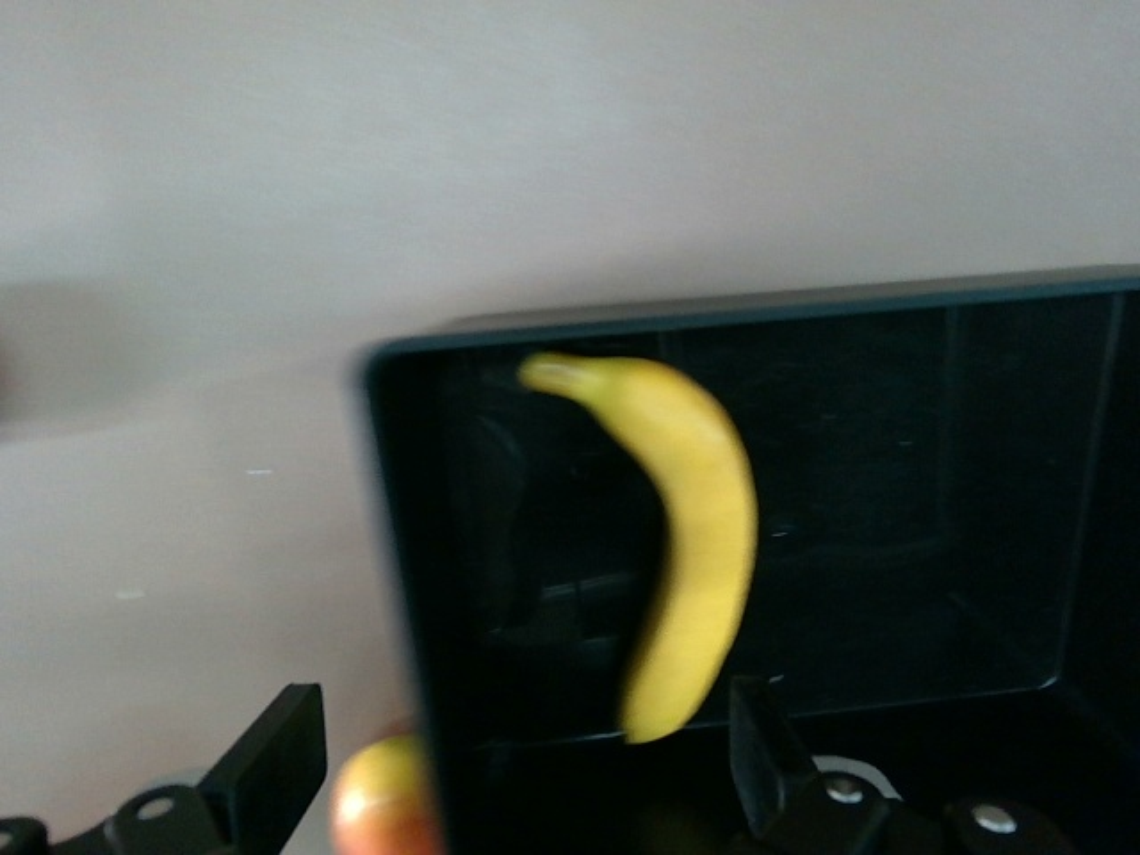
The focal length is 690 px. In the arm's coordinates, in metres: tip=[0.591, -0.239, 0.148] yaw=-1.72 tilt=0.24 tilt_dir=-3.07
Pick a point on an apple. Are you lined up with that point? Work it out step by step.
Apple: at (382, 806)
Going straight down, the gripper lands at: (534, 467)
Gap right in the picture ≈ -0.074 m
Gap up in the picture ≈ -0.148 m
Picture right, in the arm's axes = (cos(yaw), sin(yaw)) = (cos(-1.72), sin(-1.72)) = (-0.149, -0.989)
Picture up, in the arm's axes = (-sin(yaw), cos(yaw)) = (0.989, -0.149)
Move = gap right × picture right + gap up × picture up = -0.074 × (-0.149, -0.989) + (-0.148) × (0.989, -0.149) = (-0.135, 0.095) m
New position = tip + move = (0.591, -0.239) + (-0.135, 0.095) = (0.456, -0.144) m
Length of the move = √((-0.135)² + 0.095²) = 0.165 m
Lined up (within 0.02 m)? 0.165 ≥ 0.02, so no
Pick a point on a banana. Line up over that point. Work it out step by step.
Banana: at (674, 428)
Going straight down, the gripper lands at: (534, 467)
Gap right in the picture ≈ 0.056 m
Gap up in the picture ≈ 0.028 m
Picture right, in the arm's axes = (cos(yaw), sin(yaw)) = (cos(-1.72), sin(-1.72)) = (-0.149, -0.989)
Picture up, in the arm's axes = (-sin(yaw), cos(yaw)) = (0.989, -0.149)
Move = gap right × picture right + gap up × picture up = 0.056 × (-0.149, -0.989) + 0.028 × (0.989, -0.149) = (0.019, -0.060) m
New position = tip + move = (0.591, -0.239) + (0.019, -0.060) = (0.610, -0.299) m
Length of the move = √(0.019² + (-0.060)²) = 0.063 m
Lined up to begin with (within 0.02 m)? 0.063 ≥ 0.02, so no
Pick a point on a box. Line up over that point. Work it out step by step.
Box: at (939, 431)
Going straight down, the gripper lands at: (534, 467)
Gap right in the picture ≈ 0.187 m
Gap up in the picture ≈ 0.010 m
Picture right, in the arm's axes = (cos(yaw), sin(yaw)) = (cos(-1.72), sin(-1.72)) = (-0.149, -0.989)
Picture up, in the arm's axes = (-sin(yaw), cos(yaw)) = (0.989, -0.149)
Move = gap right × picture right + gap up × picture up = 0.187 × (-0.149, -0.989) + 0.010 × (0.989, -0.149) = (-0.018, -0.186) m
New position = tip + move = (0.591, -0.239) + (-0.018, -0.186) = (0.573, -0.425) m
Length of the move = √((-0.018)² + (-0.186)²) = 0.187 m
Lined up to begin with (within 0.02 m)? 0.187 ≥ 0.02, so no
